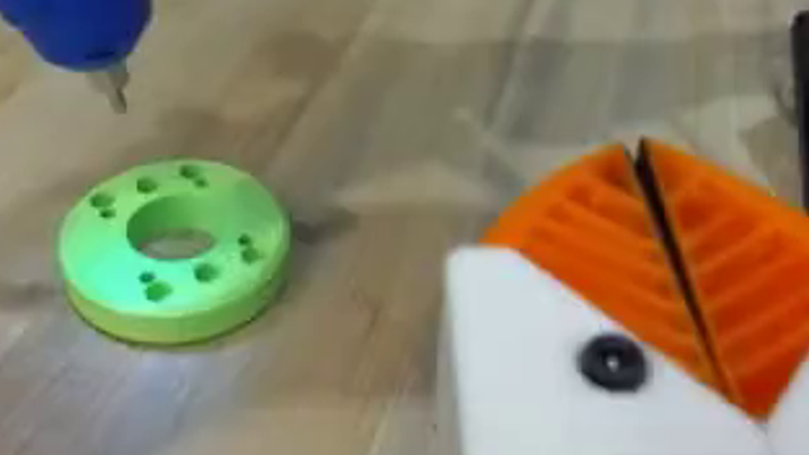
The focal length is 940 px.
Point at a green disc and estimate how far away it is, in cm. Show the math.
Pixel: (177, 228)
Endpoints: (60, 252), (285, 252)
Apparent size = 285 − 60 = 225 px
True size ≈ 8.4 cm
Distance from the camera = focal length × true size / apparent size = 940 × 8.4 / 225 = 35.1 cm
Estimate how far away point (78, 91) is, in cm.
46.6
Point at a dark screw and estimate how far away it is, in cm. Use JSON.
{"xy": [613, 368], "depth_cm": 12.0}
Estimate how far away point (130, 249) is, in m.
0.359
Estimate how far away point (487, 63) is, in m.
0.518
